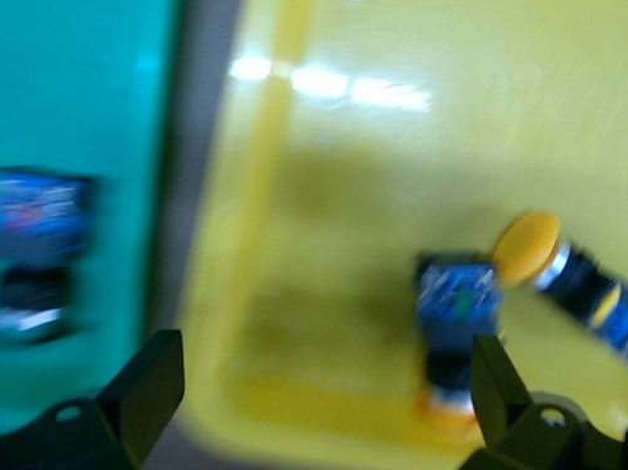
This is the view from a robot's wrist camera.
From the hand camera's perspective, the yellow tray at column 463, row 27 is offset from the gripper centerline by 11.8 cm up.
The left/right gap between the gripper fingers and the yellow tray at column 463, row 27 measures 5.9 cm right.
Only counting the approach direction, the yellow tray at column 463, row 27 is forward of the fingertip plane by 8.7 cm.
